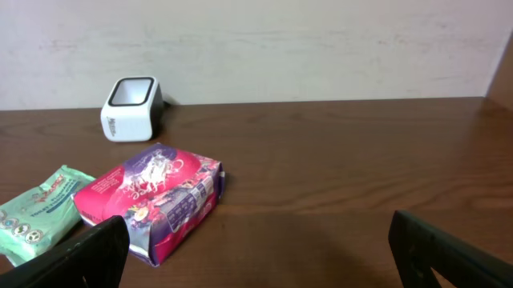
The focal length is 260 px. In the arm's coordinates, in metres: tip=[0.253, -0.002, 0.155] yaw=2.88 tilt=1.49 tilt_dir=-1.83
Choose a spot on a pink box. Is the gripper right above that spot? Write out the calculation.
Pink box: at (161, 190)
Going straight down, the gripper lands: below the image
Error right in the image ≈ -0.106 m
Error up in the image ≈ 0.153 m
Image right, in the arm's axes = (cos(yaw), sin(yaw)) = (cos(2.88), sin(2.88)) = (-0.966, 0.259)
Image up, in the arm's axes = (-sin(yaw), cos(yaw)) = (-0.259, -0.966)
Move = error right × image right + error up × image up = -0.106 × (-0.966, 0.259) + 0.153 × (-0.259, -0.966) = (0.063, -0.175) m
New position = tip + move = (0.253, -0.002) + (0.063, -0.175) = (0.316, -0.177) m
Distance to move = √(0.063² + (-0.175)²) = 0.186 m
Lined up (within 0.02 m)? 0.186 ≥ 0.02, so no
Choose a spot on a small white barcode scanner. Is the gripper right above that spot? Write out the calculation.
Small white barcode scanner: at (132, 108)
Going straight down, the gripper lands: below the image
Error right in the image ≈ -0.215 m
Error up in the image ≈ 0.348 m
Image right, in the arm's axes = (cos(yaw), sin(yaw)) = (cos(2.88), sin(2.88)) = (-0.966, 0.259)
Image up, in the arm's axes = (-sin(yaw), cos(yaw)) = (-0.259, -0.966)
Move = error right × image right + error up × image up = -0.215 × (-0.966, 0.259) + 0.348 × (-0.259, -0.966) = (0.118, -0.392) m
New position = tip + move = (0.253, -0.002) + (0.118, -0.392) = (0.371, -0.394) m
Distance to move = √(0.118² + (-0.392)²) = 0.409 m
Lined up (within 0.02 m)? 0.409 ≥ 0.02, so no
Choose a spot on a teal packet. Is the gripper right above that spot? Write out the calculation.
Teal packet: at (40, 215)
Going straight down, the gripper lands: below the image
Error right in the image ≈ -0.235 m
Error up in the image ≈ 0.134 m
Image right, in the arm's axes = (cos(yaw), sin(yaw)) = (cos(2.88), sin(2.88)) = (-0.966, 0.259)
Image up, in the arm's axes = (-sin(yaw), cos(yaw)) = (-0.259, -0.966)
Move = error right × image right + error up × image up = -0.235 × (-0.966, 0.259) + 0.134 × (-0.259, -0.966) = (0.192, -0.190) m
New position = tip + move = (0.253, -0.002) + (0.192, -0.190) = (0.445, -0.192) m
Distance to move = √(0.192² + (-0.190)²) = 0.270 m
Lined up (within 0.02 m)? 0.270 ≥ 0.02, so no
